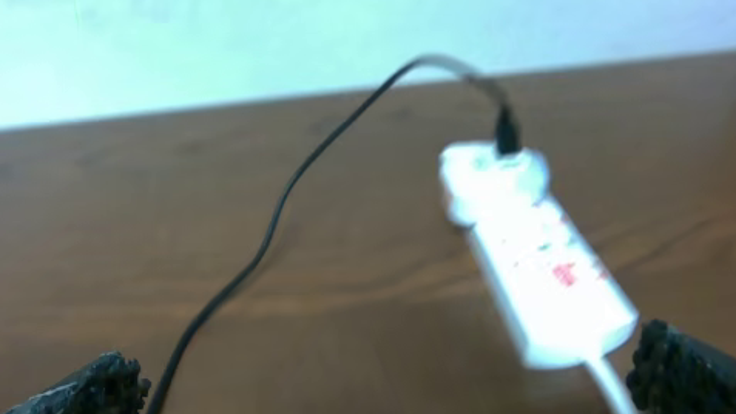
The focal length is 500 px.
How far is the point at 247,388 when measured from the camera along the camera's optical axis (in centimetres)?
27.8

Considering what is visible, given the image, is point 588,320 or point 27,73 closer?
point 588,320

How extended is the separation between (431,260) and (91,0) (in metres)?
0.451

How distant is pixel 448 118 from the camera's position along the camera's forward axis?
1.735 feet

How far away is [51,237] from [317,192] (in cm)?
21.8

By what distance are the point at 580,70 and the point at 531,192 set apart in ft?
1.163

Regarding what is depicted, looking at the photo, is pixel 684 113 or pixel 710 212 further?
pixel 684 113

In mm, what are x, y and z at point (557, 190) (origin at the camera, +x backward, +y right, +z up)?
(-411, 156, 13)

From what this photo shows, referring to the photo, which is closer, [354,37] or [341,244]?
[341,244]

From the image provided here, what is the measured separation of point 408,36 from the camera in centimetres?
57.3

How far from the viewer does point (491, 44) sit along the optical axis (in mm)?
588

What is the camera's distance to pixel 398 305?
1.053 ft

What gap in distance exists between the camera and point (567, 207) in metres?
0.391

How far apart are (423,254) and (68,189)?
0.338m

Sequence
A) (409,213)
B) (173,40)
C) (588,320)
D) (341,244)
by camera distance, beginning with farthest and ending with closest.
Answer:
(173,40) → (409,213) → (341,244) → (588,320)

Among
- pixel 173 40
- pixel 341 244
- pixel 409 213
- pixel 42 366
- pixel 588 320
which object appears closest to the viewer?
pixel 588 320

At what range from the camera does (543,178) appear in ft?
1.100

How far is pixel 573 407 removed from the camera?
10.05 inches

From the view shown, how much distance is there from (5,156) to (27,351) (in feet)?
1.017

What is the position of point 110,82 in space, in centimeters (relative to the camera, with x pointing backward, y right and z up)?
(-56.7, -29.5, 14.2)

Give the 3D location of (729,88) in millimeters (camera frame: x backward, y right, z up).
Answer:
(-544, 396, 130)

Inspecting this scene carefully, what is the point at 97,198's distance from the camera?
44.6 cm

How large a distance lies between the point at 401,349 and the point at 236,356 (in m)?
0.097
